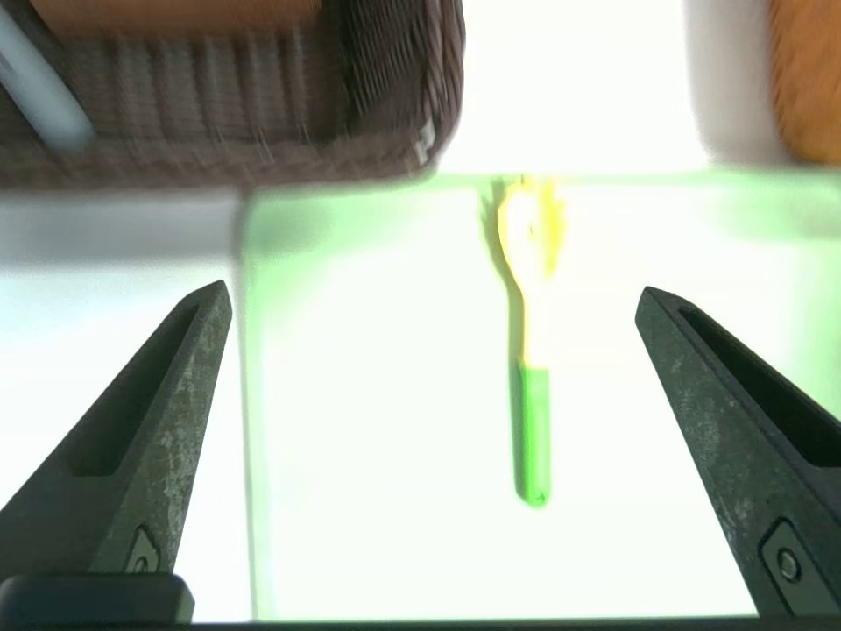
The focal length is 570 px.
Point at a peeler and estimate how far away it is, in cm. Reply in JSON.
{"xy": [24, 78], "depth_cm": 25.5}
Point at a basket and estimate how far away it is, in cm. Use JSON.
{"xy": [182, 158], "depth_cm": 20.1}
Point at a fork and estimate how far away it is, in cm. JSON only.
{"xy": [533, 420], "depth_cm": 29.8}
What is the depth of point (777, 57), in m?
0.335
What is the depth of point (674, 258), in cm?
32.8
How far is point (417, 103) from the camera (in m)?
0.221
